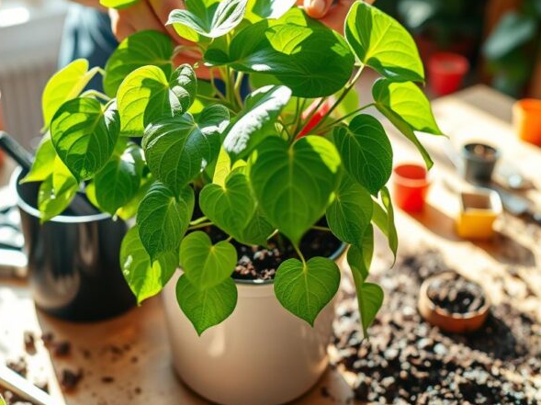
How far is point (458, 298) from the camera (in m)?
0.98
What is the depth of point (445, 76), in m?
2.30
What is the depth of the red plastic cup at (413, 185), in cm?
120.3
